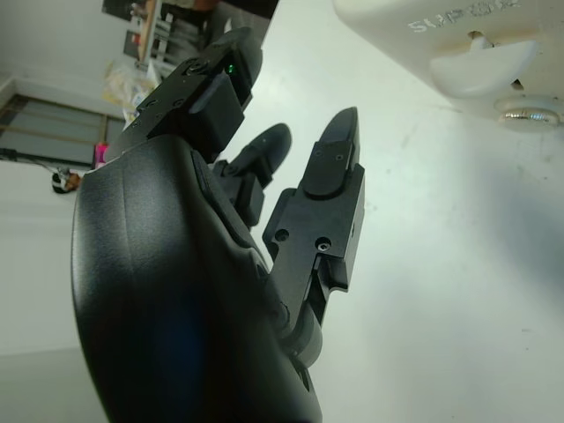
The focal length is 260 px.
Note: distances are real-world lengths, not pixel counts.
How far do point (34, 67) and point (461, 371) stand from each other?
13.223ft

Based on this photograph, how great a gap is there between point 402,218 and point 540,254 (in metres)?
0.090

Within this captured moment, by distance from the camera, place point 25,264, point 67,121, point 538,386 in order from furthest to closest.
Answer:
point 67,121 > point 25,264 > point 538,386

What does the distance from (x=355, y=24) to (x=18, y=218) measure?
2449 mm

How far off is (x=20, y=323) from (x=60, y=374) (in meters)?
0.378

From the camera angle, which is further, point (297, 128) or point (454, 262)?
point (297, 128)

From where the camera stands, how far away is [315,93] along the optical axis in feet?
1.105

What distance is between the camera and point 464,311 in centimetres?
18.5

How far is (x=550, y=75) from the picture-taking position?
0.109 metres

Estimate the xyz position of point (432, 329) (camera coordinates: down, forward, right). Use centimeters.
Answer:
(9.5, 20.0, 12.0)

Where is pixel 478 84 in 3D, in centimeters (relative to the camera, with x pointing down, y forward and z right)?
(-4.6, 10.0, 7.8)

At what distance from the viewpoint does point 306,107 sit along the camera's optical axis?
1.137 ft

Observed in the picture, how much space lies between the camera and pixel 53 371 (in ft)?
3.921

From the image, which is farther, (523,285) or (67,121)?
(67,121)

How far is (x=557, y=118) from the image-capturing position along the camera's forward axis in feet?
0.437

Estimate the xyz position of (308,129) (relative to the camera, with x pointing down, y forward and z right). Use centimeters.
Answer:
(-9.7, 33.7, 4.4)

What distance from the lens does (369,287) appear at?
244 mm

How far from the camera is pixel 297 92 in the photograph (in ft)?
1.197

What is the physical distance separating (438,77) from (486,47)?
1.9 centimetres

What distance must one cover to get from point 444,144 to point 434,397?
0.194 m

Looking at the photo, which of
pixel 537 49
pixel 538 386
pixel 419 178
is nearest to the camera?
pixel 537 49

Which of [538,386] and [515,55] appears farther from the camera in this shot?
[538,386]

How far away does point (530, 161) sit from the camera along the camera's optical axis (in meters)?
0.168
